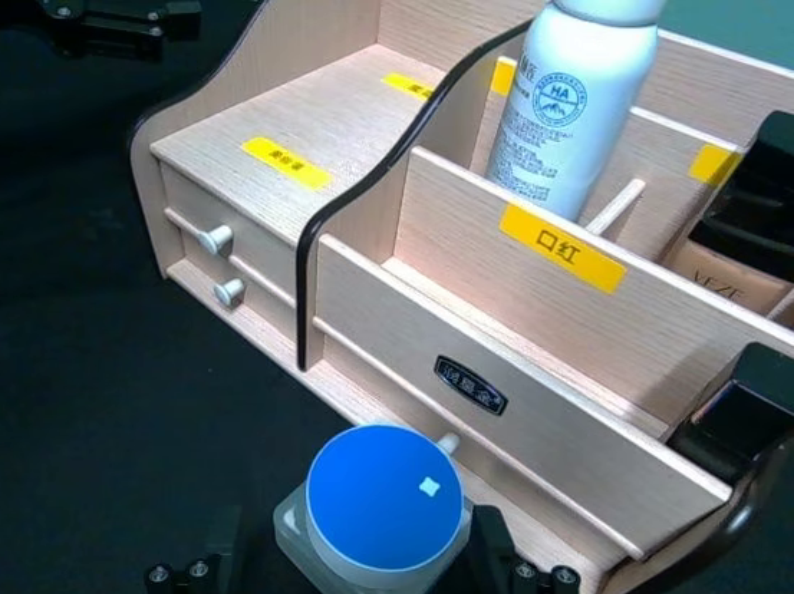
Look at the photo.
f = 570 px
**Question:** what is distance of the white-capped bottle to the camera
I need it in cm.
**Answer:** 18.0

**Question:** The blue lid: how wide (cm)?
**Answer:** 5.3

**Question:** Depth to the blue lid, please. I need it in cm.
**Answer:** 19.3

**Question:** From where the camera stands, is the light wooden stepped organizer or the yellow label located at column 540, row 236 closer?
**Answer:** yellow label

